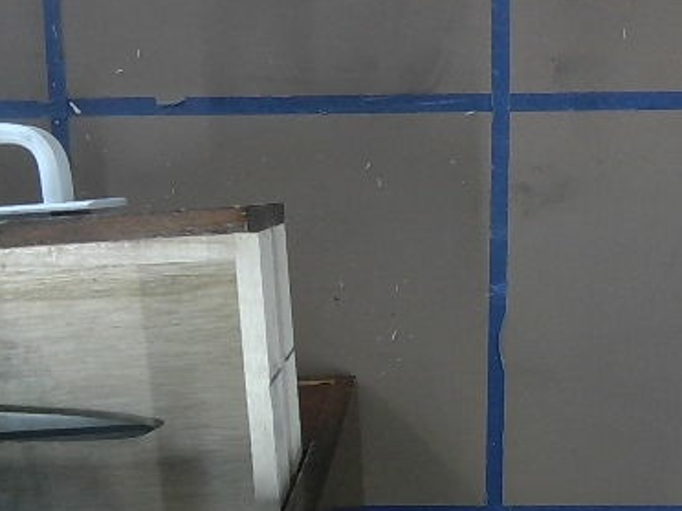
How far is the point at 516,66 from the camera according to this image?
1.517ft

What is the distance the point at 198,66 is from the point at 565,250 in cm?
22.7

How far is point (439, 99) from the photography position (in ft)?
1.537

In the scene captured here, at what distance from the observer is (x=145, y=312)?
1.034ft

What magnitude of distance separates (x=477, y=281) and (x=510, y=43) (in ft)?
0.433

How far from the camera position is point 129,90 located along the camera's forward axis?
0.483 meters

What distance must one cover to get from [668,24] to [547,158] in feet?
0.313

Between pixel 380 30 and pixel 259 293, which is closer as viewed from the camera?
pixel 259 293

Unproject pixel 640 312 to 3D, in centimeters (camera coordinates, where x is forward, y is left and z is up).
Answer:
(47.2, -17.0, -3.2)

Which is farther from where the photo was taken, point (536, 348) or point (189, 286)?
point (536, 348)

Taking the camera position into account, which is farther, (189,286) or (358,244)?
(358,244)

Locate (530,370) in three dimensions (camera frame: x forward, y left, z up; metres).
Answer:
(0.482, -0.109, -0.067)

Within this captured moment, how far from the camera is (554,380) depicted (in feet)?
1.579

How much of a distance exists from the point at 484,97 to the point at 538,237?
3.26 inches

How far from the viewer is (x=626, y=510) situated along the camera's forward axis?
0.487 metres

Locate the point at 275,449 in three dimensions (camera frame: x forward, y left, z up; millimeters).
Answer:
(316, 24, -72)

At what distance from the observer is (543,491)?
1.608 ft

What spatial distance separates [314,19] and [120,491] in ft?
0.888

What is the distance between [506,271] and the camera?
0.476 meters

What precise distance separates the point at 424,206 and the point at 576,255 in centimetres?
9.0

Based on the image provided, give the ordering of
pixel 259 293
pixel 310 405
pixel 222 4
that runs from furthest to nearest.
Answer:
1. pixel 222 4
2. pixel 310 405
3. pixel 259 293

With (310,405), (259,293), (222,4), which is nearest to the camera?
(259,293)

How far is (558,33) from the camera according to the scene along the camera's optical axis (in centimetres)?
45.8
